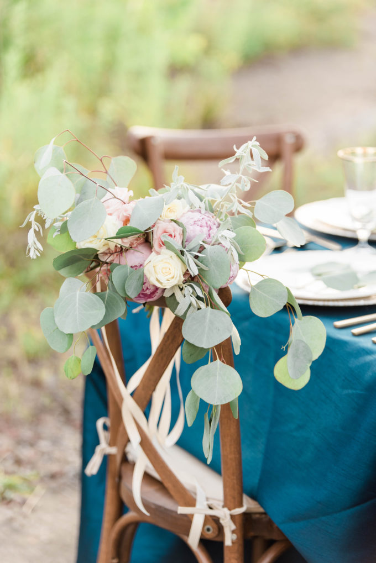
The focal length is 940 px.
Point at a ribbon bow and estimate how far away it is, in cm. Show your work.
Position in the image: (219, 514)
Edge pixels: (178, 506), (235, 526)
Size in the image = √((235 − 178)² + (526 − 506)²) = 60 px
Physical size ≈ 10.5 cm
Distance = focal length × physical size ÷ size in the image = 940 × 10.5 ÷ 60 = 164.5 cm
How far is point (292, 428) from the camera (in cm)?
168.5
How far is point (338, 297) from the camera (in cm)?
170.0
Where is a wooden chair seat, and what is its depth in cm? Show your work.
Position in the image: (170, 506)
Edge pixels: (121, 478), (283, 534)
Size in the image = √((283 − 121)² + (534 − 478)²) = 171 px
Physical size ≈ 31.9 cm
Distance = focal length × physical size ÷ size in the image = 940 × 31.9 ÷ 171 = 175.4 cm
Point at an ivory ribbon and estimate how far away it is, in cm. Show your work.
Position in the image: (154, 427)
Edge pixels: (154, 307), (193, 547)
Size in the image = √((193 − 154)² + (547 − 307)²) = 243 px
Physical size ≈ 43.4 cm
Distance = focal length × physical size ÷ size in the image = 940 × 43.4 ÷ 243 = 167.9 cm
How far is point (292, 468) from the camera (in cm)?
168.4
